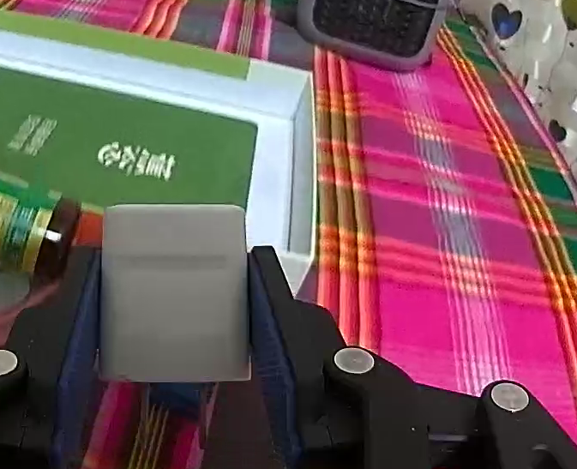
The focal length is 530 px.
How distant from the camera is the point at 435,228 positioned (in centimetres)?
29.1

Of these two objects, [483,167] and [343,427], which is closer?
[343,427]

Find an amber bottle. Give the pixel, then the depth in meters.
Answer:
(23,223), 0.157 meters

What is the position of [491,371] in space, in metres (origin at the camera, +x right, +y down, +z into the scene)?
(0.098, 0.067, 0.233)

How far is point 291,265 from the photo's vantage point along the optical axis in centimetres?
20.5

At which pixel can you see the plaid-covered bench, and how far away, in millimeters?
(471, 171), 343 millimeters

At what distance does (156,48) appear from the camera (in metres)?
0.290

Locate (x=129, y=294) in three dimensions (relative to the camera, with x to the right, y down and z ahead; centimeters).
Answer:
(-3.2, 1.3, 10.7)

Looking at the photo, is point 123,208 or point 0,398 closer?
point 0,398

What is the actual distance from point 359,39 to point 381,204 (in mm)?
164

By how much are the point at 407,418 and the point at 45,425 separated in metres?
0.054

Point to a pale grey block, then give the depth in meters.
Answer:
(174, 290), 0.107 meters

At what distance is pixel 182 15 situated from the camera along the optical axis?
0.389 metres

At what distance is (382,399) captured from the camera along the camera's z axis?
0.260ft

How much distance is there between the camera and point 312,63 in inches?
15.18

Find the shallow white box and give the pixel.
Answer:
(297,144)

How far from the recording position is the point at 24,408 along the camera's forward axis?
7.2 centimetres

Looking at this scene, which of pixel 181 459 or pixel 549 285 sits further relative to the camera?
pixel 549 285

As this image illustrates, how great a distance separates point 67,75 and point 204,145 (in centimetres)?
10.3

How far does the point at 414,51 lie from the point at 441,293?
217mm

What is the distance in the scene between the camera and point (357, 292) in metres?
0.245

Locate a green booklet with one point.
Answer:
(105,144)
